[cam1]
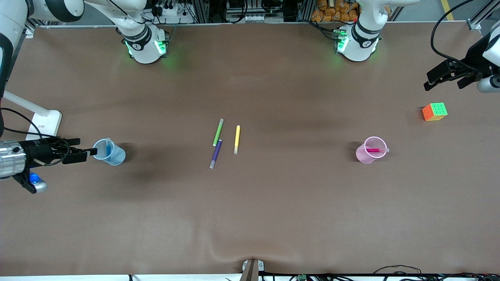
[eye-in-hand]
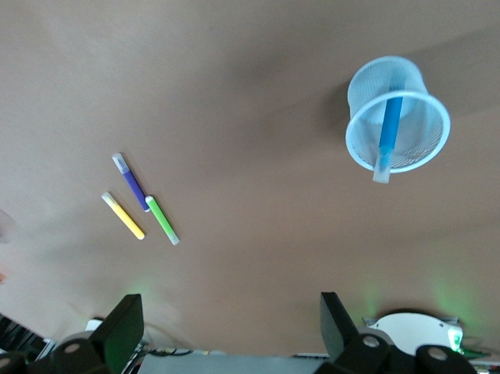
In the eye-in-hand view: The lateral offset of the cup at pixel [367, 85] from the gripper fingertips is 13.1 centimeters right.
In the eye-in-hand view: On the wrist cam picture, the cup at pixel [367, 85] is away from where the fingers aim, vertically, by 14.8 centimeters up.
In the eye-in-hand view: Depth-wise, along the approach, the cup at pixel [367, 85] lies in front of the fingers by 16.2 centimeters.
